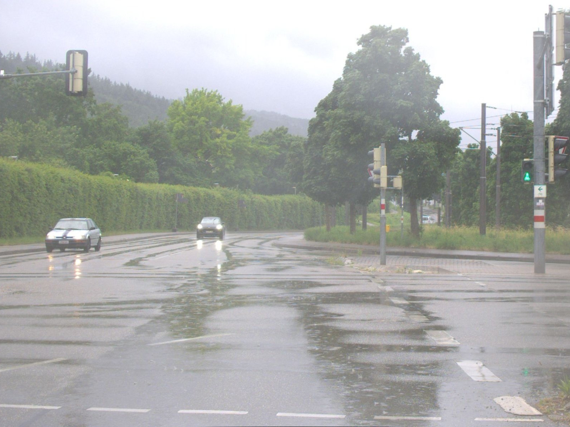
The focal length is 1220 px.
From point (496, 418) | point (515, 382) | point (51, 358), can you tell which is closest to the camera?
point (496, 418)

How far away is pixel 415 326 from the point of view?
619 inches

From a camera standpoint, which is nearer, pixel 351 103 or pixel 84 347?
pixel 84 347

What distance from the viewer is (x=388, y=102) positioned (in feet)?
171

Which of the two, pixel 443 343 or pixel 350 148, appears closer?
pixel 443 343

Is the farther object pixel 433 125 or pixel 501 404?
pixel 433 125

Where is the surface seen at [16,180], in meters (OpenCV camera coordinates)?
(-12.40, -1.52, 56.58)

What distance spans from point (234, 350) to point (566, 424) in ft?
15.9

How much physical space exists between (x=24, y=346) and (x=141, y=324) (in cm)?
266

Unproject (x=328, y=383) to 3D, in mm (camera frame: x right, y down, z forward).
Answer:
(383, 1478, 10707)

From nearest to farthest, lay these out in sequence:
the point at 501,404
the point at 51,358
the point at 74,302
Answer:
the point at 501,404, the point at 51,358, the point at 74,302

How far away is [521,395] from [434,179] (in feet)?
140

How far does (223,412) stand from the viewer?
9238mm

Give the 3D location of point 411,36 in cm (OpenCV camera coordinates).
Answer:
(545, -758, 5262)

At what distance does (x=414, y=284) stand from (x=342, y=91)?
4017cm

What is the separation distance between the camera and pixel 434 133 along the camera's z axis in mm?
54729

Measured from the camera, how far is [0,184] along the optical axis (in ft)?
179

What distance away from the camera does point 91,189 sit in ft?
246

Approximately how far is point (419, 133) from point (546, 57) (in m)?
23.6

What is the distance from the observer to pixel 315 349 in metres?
13.1

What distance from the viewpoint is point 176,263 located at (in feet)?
112

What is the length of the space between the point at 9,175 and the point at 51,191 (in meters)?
8.79

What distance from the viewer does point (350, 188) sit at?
62432 mm
